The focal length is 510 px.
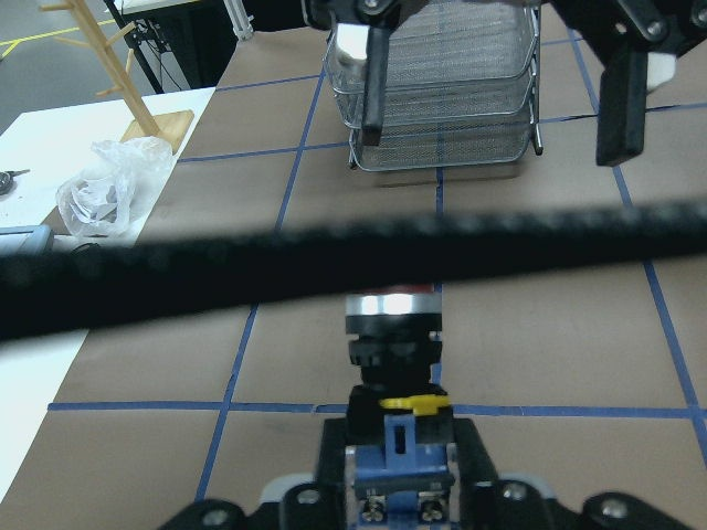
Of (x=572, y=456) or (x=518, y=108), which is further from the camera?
(x=518, y=108)

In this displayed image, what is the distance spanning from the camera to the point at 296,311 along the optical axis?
0.652 m

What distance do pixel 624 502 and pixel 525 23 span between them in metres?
0.728

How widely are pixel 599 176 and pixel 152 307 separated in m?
0.589

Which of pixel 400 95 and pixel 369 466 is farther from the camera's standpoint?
pixel 400 95

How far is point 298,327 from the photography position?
2.084ft

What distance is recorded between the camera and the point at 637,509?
103 millimetres

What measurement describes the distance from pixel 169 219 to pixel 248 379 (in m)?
0.357

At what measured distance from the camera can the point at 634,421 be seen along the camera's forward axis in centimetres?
48.2

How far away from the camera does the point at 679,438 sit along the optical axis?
0.464 metres

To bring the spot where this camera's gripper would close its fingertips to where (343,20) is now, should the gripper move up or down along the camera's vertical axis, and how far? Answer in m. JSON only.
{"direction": "up", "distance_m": 0.145}

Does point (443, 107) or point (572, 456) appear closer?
point (572, 456)

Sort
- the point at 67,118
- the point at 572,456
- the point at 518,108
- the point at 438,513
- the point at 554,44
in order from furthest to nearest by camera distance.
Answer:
the point at 67,118
the point at 554,44
the point at 518,108
the point at 572,456
the point at 438,513

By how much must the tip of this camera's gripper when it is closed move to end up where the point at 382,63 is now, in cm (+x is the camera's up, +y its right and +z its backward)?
(12.9, -0.3, -2.1)

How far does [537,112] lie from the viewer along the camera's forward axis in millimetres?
737

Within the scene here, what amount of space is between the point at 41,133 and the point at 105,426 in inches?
37.02

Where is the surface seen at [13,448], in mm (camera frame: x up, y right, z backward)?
(-217, -408, -607)

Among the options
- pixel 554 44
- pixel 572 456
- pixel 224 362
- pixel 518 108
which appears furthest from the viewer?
pixel 554 44

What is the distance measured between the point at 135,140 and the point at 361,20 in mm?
897

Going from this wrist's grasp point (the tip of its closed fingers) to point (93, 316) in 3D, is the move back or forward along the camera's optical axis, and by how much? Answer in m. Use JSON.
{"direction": "forward", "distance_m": 0.252}

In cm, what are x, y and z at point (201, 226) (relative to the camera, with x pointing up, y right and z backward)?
(6.3, -24.2, -80.1)

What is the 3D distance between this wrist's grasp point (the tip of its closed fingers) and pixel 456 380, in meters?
0.402

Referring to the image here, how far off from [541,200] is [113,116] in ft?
3.274

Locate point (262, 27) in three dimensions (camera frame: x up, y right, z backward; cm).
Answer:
(61.0, -23.9, -129.9)

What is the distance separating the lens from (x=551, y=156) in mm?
742

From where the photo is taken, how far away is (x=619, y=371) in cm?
51.6

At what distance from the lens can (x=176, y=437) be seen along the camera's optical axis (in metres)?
0.572
